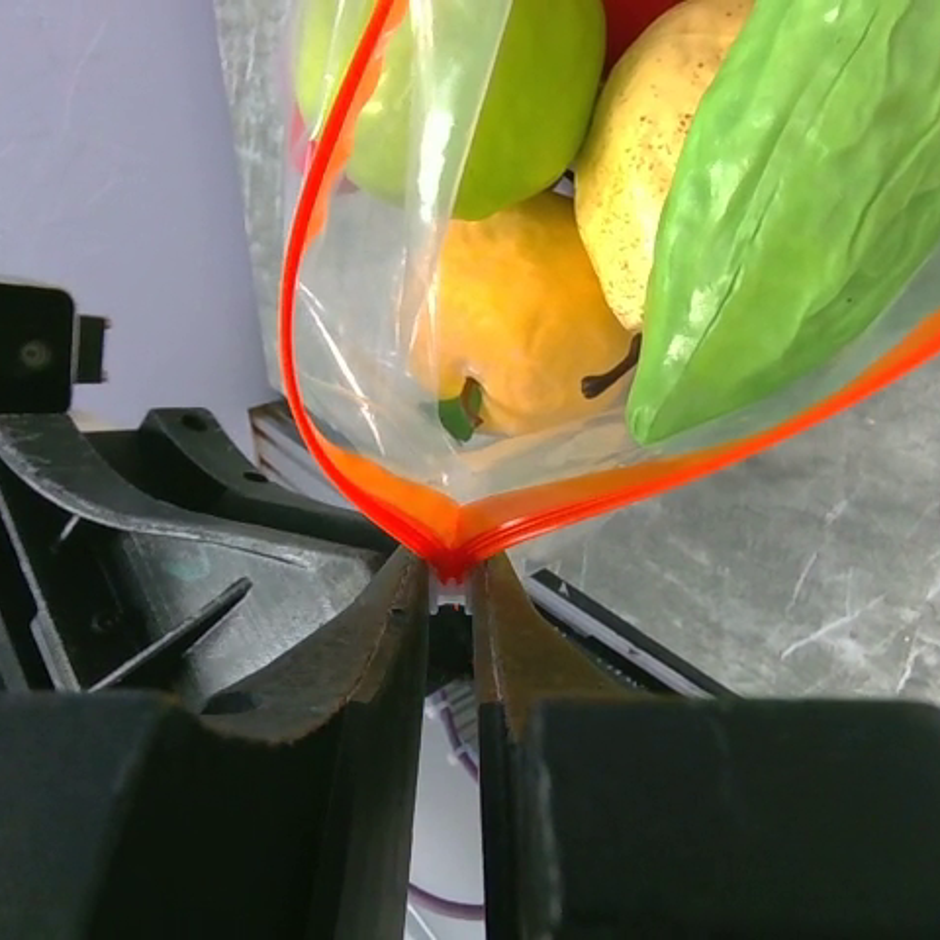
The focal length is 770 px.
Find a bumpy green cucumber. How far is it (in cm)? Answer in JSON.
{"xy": [852, 118], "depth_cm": 12.5}
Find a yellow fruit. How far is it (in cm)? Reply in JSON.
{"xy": [657, 83], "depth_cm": 16.7}
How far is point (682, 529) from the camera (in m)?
0.308
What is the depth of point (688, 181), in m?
0.142
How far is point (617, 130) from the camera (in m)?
0.176
